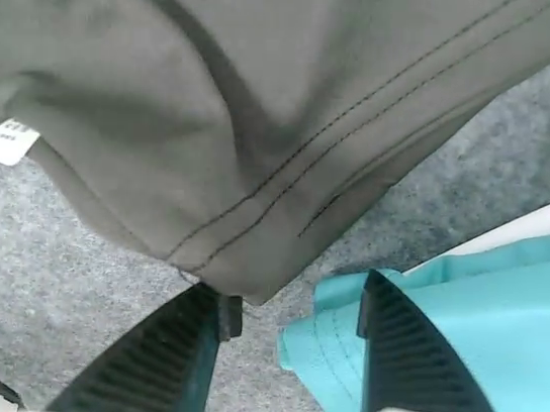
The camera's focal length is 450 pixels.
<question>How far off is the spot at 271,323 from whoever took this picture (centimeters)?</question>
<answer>18.9 cm</answer>
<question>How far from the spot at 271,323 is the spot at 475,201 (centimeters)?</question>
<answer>9.2 cm</answer>
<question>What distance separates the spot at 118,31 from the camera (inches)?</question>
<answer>5.2 in</answer>
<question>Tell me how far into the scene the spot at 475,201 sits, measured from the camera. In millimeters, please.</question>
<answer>162 mm</answer>
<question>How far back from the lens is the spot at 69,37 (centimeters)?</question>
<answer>13.2 cm</answer>
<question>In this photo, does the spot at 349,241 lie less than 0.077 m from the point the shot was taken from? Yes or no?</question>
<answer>no</answer>
